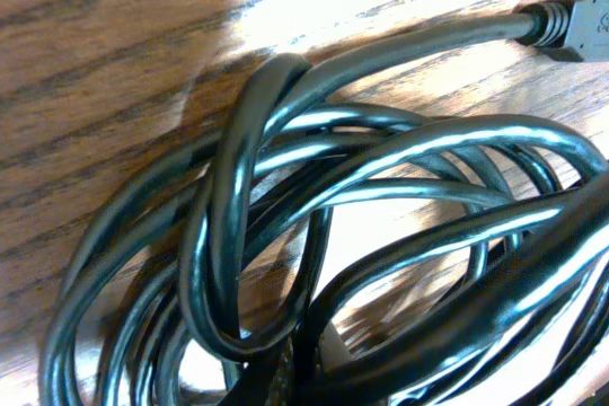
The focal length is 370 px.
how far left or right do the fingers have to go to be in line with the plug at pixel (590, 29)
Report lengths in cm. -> Roughly 6.4 centimetres to the right for the plug at pixel (590, 29).
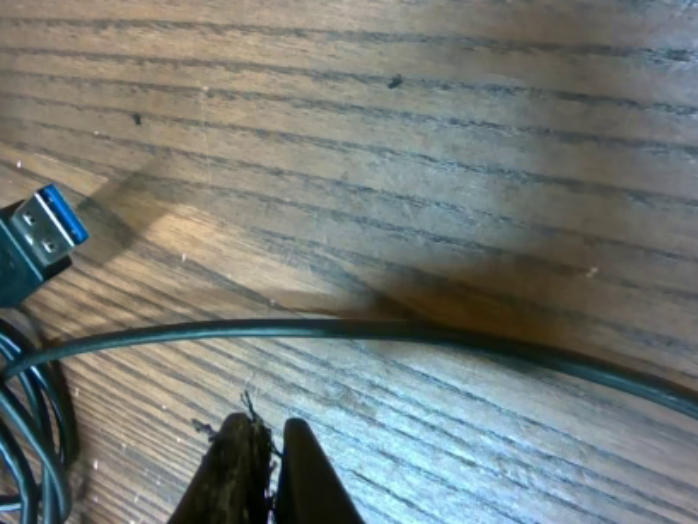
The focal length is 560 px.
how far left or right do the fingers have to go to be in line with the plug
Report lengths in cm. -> Roughly 4.8 centimetres to the left for the plug.
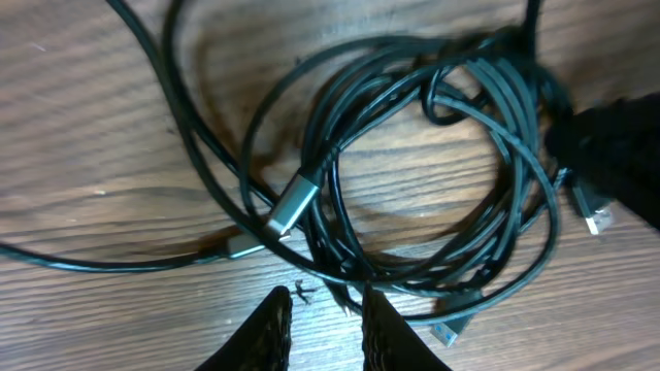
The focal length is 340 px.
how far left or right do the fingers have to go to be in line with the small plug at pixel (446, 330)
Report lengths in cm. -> Roughly 6.3 centimetres to the right for the small plug at pixel (446, 330).
